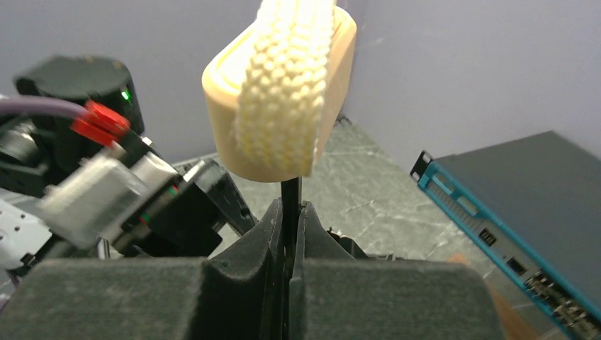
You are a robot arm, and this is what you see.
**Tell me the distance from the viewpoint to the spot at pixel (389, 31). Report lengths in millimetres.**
758 millimetres.

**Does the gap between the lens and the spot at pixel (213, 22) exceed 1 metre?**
No.

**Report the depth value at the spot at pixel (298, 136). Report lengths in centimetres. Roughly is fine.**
6 centimetres.

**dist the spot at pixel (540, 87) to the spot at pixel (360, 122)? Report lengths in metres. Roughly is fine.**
0.50 metres.

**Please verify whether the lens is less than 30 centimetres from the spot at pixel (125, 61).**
No.

